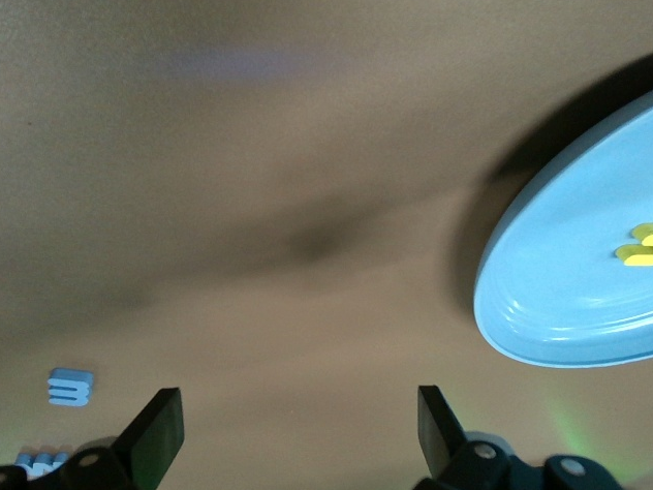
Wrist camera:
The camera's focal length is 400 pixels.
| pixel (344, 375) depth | 290 mm |
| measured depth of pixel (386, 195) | 179 mm |
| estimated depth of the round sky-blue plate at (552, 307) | 239 mm |
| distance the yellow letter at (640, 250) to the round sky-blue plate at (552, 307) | 56 mm |
